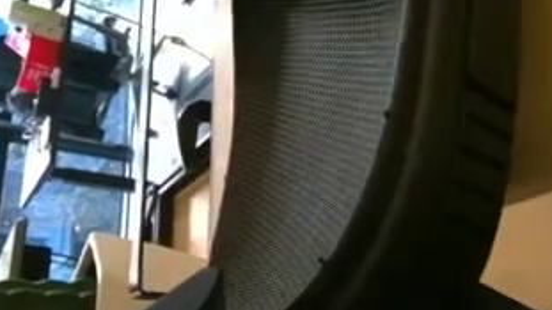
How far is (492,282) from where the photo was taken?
295mm

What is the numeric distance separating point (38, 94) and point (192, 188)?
206.9 centimetres

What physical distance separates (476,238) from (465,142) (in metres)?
0.016

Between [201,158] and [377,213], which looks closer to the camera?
[377,213]

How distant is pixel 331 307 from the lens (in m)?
0.096

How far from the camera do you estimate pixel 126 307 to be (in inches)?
17.46

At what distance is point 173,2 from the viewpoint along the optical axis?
3.965 m

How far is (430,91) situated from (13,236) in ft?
3.364

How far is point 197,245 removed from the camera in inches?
25.31

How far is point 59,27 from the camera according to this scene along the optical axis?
2.559 metres

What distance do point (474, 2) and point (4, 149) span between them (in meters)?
4.226

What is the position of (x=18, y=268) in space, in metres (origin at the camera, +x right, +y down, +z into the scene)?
(-0.431, 0.191, 0.956)

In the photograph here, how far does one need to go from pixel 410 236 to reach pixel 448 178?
0.011 metres

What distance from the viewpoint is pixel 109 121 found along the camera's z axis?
150.50 inches

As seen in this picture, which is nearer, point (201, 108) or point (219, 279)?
point (219, 279)

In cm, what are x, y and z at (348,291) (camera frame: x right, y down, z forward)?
(1.2, 2.2, 9.3)

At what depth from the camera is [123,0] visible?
13.069ft

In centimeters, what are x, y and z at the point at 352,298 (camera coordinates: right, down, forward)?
(1.2, 2.3, 9.3)

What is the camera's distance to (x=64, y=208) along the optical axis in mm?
3328

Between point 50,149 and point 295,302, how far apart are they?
8.125 feet
